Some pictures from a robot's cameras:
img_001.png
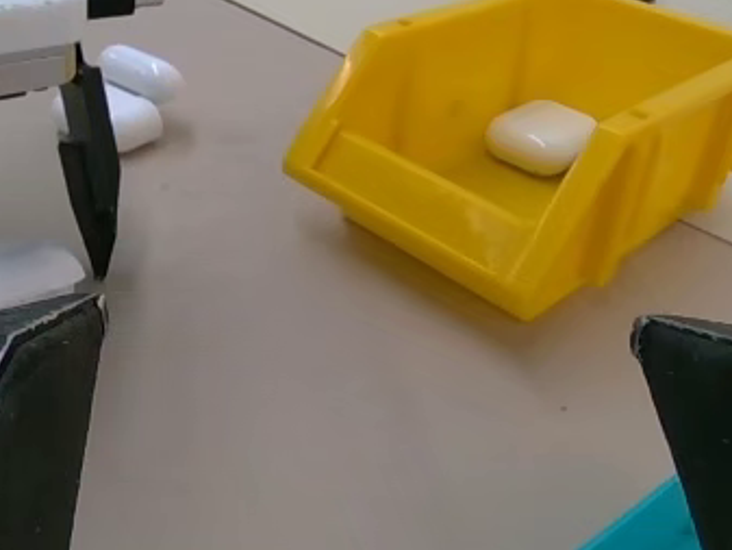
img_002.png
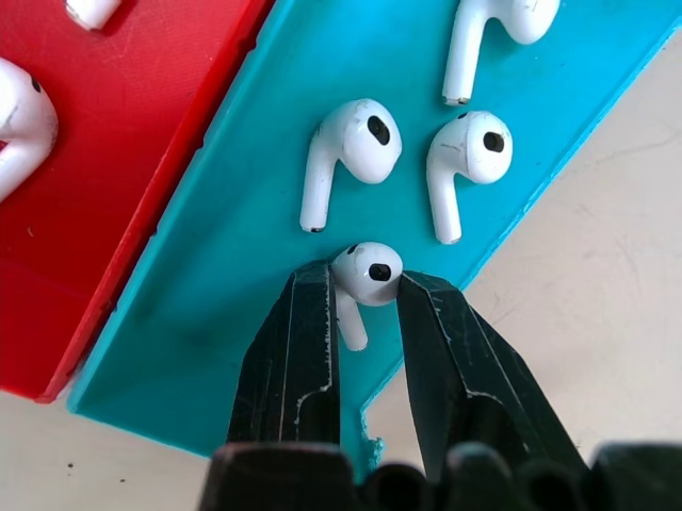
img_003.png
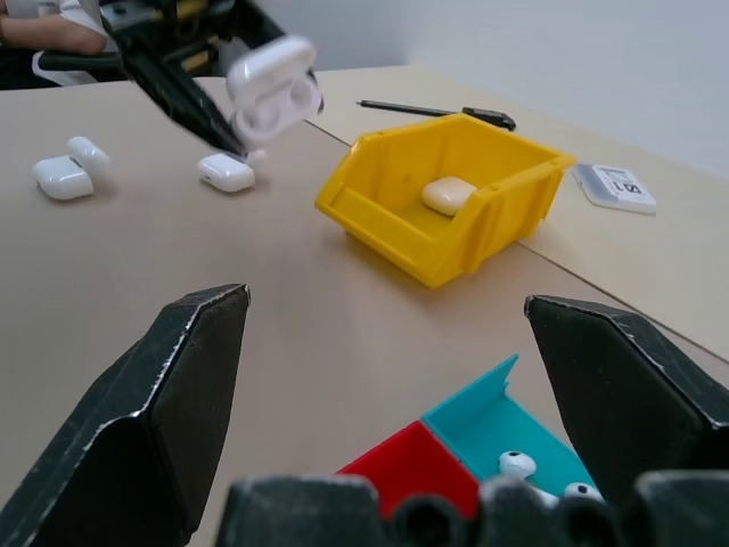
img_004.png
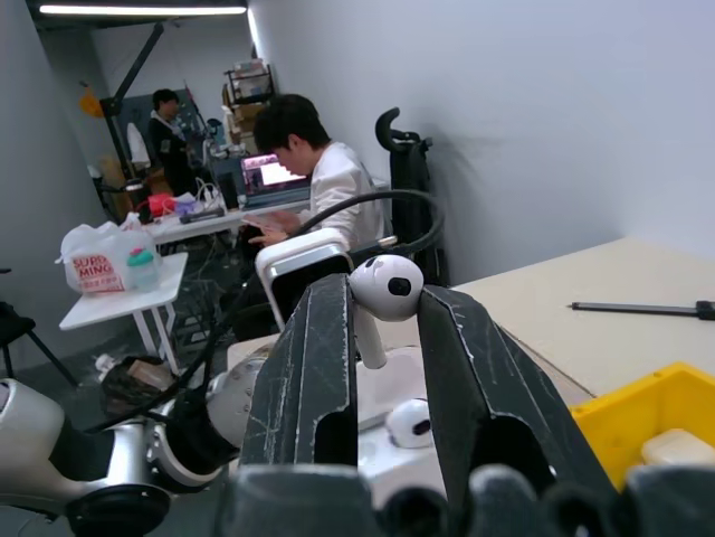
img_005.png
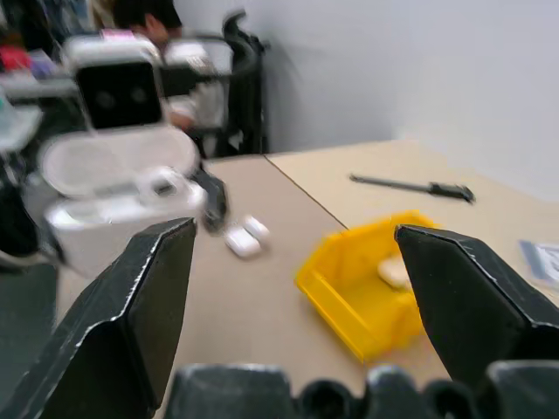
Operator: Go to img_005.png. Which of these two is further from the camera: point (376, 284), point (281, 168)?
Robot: point (281, 168)
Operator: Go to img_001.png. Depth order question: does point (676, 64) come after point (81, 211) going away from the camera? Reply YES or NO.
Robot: YES
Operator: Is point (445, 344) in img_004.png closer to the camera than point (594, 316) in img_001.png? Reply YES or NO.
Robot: YES
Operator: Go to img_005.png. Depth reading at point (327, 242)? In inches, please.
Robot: about 13.9 inches
